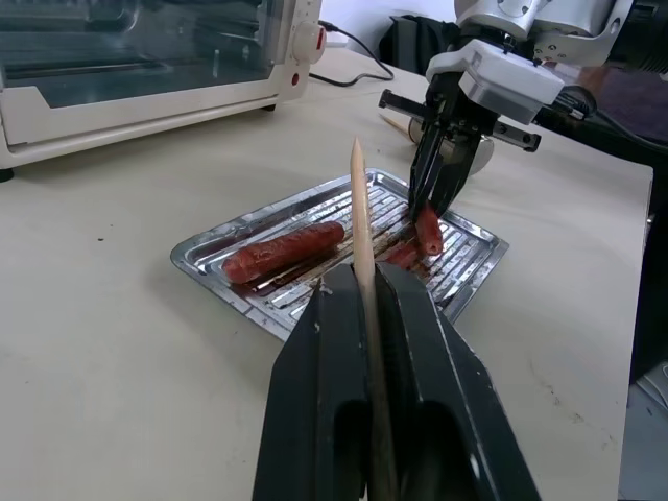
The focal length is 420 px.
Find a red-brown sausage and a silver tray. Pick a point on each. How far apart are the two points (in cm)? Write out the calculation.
Red-brown sausage: pixel (261, 258), depth ≈ 22.1 cm
Silver tray: pixel (275, 300), depth ≈ 21.3 cm
Offset in the image plane ≈ 2.3 cm
Depth offset = 22.1 - 21.3 = 0.8 cm
Distance = √(offset in the image plane² + depth offset²) = √(2.3² + 0.8²) = 2.4 cm
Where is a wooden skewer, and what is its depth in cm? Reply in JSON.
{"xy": [383, 470], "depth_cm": 6.6}
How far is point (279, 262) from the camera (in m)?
0.229
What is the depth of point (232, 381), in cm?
17.5
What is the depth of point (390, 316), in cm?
7.5
